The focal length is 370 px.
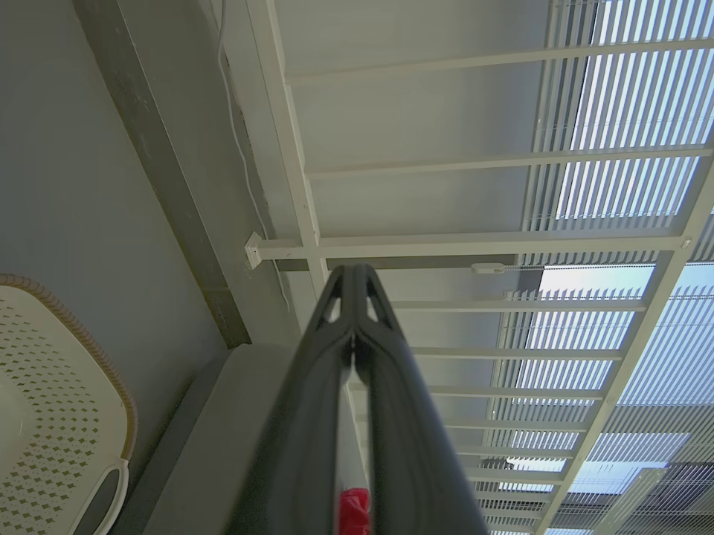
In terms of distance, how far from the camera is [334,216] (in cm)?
109.1

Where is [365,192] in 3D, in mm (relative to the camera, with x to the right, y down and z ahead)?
(25, -217, 1032)

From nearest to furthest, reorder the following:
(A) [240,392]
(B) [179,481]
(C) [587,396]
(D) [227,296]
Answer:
(B) [179,481] < (A) [240,392] < (D) [227,296] < (C) [587,396]

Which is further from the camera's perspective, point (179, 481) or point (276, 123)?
point (276, 123)

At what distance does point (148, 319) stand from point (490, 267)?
0.83 metres

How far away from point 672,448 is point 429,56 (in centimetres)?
183.1

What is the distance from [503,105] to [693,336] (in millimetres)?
994

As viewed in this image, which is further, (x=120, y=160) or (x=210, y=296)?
(x=210, y=296)

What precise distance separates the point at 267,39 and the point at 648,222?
91.5 centimetres

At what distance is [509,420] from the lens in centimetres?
140.8

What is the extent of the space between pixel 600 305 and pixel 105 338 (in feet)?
3.72

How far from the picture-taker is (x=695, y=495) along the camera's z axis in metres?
1.73

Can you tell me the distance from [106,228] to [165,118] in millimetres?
210

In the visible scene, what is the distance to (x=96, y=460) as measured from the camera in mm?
408

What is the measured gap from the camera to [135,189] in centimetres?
61.5

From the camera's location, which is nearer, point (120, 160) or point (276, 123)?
point (120, 160)

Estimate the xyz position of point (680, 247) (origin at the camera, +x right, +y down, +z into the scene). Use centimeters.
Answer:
(68.3, -4.3, 77.1)

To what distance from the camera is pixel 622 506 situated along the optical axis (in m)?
1.86

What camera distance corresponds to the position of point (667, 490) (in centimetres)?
172.5

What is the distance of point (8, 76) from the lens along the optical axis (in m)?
0.40

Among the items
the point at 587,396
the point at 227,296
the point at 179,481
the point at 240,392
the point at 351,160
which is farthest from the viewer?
the point at 587,396

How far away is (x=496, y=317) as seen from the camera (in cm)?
114.6

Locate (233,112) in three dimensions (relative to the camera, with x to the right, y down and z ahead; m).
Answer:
(-0.295, -0.371, 0.838)
